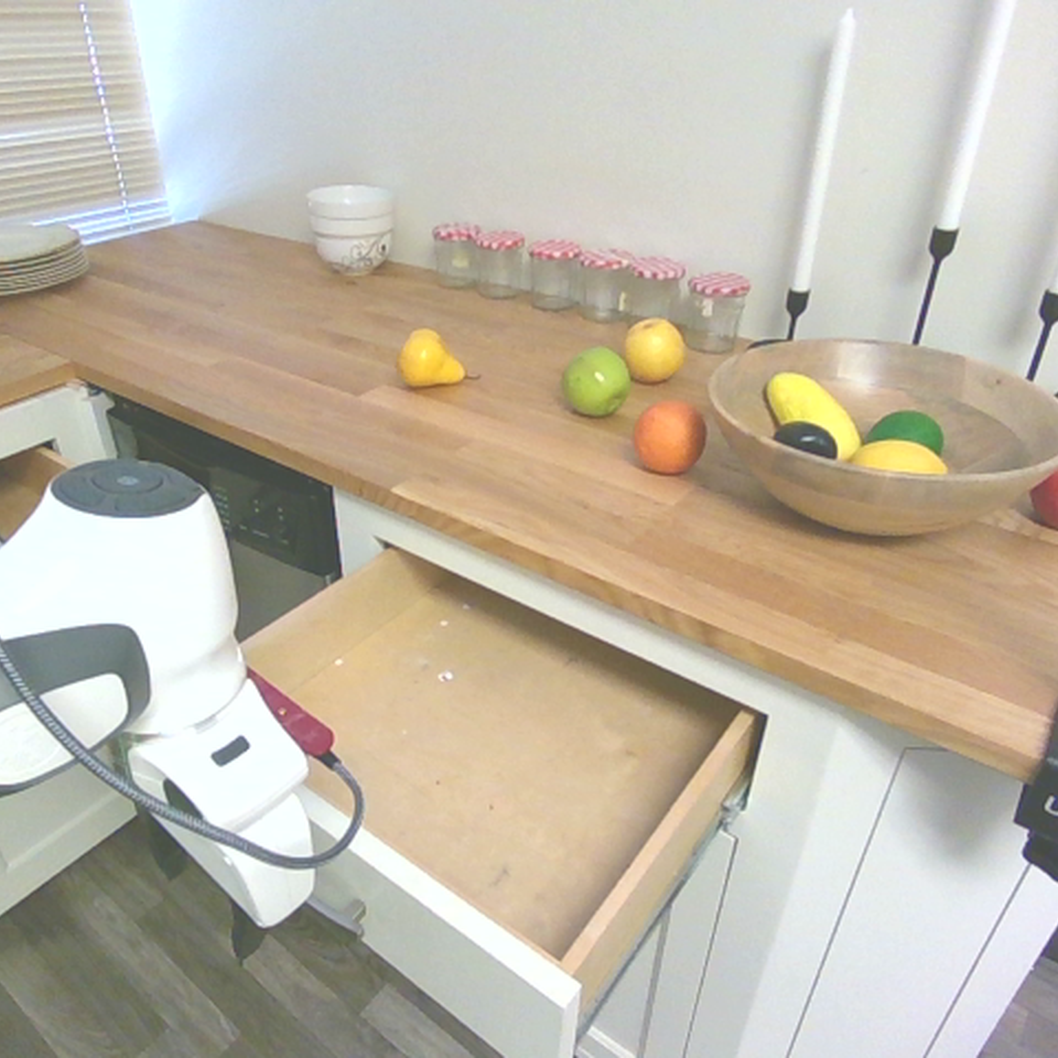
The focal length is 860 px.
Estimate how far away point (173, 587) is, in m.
0.412
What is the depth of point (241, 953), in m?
0.564
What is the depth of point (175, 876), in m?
0.617
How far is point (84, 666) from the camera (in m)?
0.381
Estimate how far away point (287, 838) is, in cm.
47.0
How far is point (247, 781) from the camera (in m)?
0.454
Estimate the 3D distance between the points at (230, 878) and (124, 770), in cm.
8.9
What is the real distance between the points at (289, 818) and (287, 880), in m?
0.036
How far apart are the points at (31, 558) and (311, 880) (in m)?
0.243
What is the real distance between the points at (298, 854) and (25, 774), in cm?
15.9
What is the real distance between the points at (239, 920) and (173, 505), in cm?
28.9
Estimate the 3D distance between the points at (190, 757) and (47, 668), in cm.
11.1
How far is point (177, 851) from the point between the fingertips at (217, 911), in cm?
5.0
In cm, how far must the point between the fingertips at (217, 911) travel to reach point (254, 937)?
5.7
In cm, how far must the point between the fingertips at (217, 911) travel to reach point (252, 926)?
6.9
